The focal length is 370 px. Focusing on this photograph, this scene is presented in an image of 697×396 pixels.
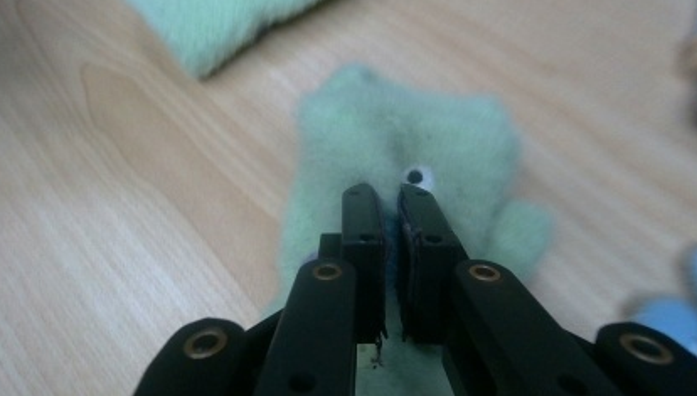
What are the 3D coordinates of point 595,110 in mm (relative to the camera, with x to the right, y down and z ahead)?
(94, -33, 139)

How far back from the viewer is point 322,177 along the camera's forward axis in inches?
3.95

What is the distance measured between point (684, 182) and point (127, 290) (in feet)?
0.636

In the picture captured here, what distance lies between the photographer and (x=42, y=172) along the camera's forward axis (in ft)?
0.450

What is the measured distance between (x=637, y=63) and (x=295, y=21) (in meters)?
0.142

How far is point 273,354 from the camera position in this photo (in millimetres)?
51

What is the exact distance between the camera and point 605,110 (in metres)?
0.139

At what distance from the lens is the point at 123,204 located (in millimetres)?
131

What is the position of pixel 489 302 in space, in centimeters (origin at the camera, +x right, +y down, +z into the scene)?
(2.4, 1.8, 6.2)

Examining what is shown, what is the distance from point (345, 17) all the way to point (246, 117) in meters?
0.064

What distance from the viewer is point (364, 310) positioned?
7.5 cm

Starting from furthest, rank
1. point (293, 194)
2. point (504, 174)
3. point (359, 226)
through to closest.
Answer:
point (293, 194) > point (504, 174) > point (359, 226)

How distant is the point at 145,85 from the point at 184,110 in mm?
23

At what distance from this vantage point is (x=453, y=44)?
0.153 metres

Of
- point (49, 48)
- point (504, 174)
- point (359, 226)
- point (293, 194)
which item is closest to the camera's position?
point (359, 226)

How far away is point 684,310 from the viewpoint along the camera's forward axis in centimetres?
10.5

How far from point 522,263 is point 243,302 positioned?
8.5 centimetres

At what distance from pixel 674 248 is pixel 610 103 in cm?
5.7

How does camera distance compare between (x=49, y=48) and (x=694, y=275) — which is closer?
(x=694, y=275)

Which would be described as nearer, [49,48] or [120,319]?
[120,319]

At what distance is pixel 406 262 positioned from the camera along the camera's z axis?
0.084 meters

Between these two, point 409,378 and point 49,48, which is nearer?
point 409,378

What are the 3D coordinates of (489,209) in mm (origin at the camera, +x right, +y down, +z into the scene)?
(39, 3, 100)
